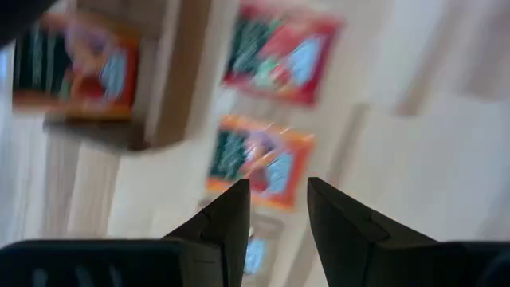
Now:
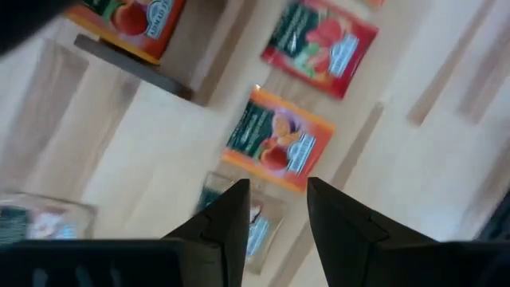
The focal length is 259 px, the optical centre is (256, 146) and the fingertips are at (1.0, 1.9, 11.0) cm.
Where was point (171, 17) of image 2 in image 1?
[129, 73]
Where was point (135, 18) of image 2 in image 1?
[90, 89]
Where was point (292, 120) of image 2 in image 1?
[266, 139]
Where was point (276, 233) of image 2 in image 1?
[275, 250]
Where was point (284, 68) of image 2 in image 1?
[248, 90]
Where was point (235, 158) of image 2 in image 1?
[219, 185]
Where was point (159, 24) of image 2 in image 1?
[117, 84]
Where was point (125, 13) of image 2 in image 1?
[79, 88]
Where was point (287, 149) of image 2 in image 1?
[267, 169]
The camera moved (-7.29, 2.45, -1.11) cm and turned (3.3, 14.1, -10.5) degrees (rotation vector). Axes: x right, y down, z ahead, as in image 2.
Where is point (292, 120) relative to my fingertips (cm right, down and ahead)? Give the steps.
Same point in image 1: (266, 139)
Lens distortion: small
Corrected for the turn = (266, 139) rotated by (-3.3, -14.1, 10.5) degrees = (202, 150)
Parallax in x = 202 - 292 = -90 px
Pixels from centre = 202 - 256 = -54 px
Depth = (focal length * move right - pixels from centre * move ahead) / parallax = (259 * (-7.29) - (-54) * (-1.11)) / (-90) = (-1888.11 - 59.94) / (-90) = -1948.05 / (-90) = 21.6 cm
Right of the camera = (x - centre x) * depth / focal length = (292 - 256) * 21.6 / 259 = 3.0 cm
Down from the camera = (y - centre y) * depth / focal length = (120 - 146) * 21.6 / 259 = -2.2 cm
From the fingertips = (right, down, depth) - fingertips = (3.0, -2.2, 21.6) - (1.0, 1.9, 11.0) = (2.0, -4.1, 10.6) cm
Is that point where the fingertips would close? no
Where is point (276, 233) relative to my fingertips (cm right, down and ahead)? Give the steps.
Same point in image 1: (275, 250)
Lens distortion: small
Corrected for the turn = (275, 250) rotated by (-3.3, -14.1, 10.5) degrees = (189, 266)
Parallax in x = 189 - 276 = -87 px
Pixels from centre = 189 - 256 = -67 px
Depth = (focal length * move right - pixels from centre * move ahead) / parallax = (259 * (-7.29) - (-67) * (-1.11)) / (-87) = (-1888.11 - 74.37) / (-87) = -1962.48 / (-87) = 22.6 cm
Right of the camera = (x - centre x) * depth / focal length = (276 - 256) * 22.6 / 259 = 1.7 cm
Down from the camera = (y - centre y) * depth / focal length = (233 - 146) * 22.6 / 259 = 7.6 cm
From the fingertips = (right, down, depth) - fingertips = (1.7, 7.6, 22.6) - (1.0, 1.9, 11.0) = (0.7, 5.7, 11.6) cm
Is that point where the fingertips would close? no
